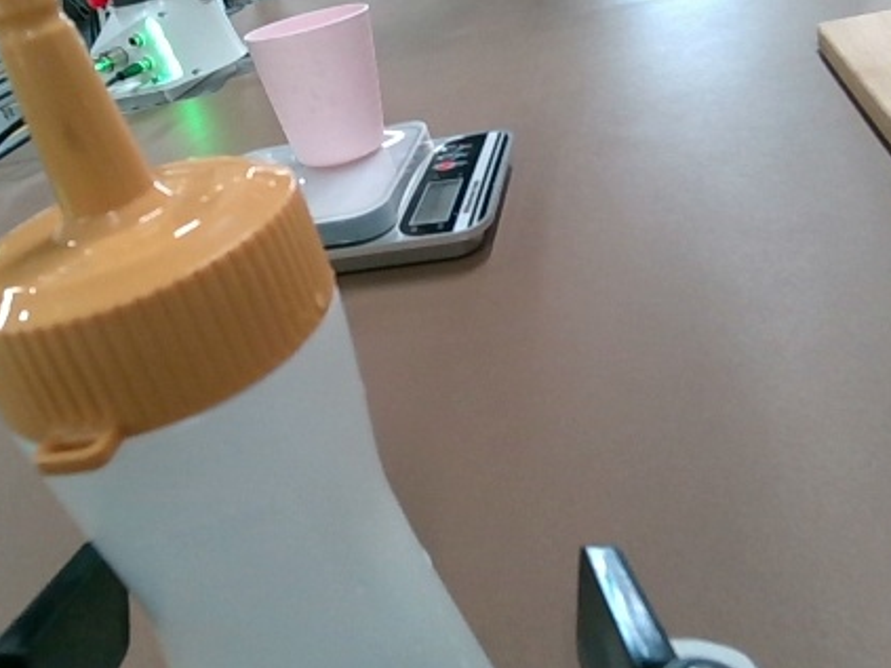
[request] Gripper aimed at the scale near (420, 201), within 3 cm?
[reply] no
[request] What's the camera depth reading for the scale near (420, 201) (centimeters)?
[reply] about 45.8 cm
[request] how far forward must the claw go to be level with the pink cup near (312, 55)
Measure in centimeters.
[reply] about 30.9 cm
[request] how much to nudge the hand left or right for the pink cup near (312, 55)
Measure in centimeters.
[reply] 4.3 cm left
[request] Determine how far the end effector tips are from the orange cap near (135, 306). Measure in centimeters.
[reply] about 9.2 cm
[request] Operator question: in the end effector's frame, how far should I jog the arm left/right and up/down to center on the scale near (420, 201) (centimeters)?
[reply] 1.7 cm right, then 6.3 cm up
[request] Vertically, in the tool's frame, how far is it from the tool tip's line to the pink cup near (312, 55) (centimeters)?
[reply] 14.4 cm up
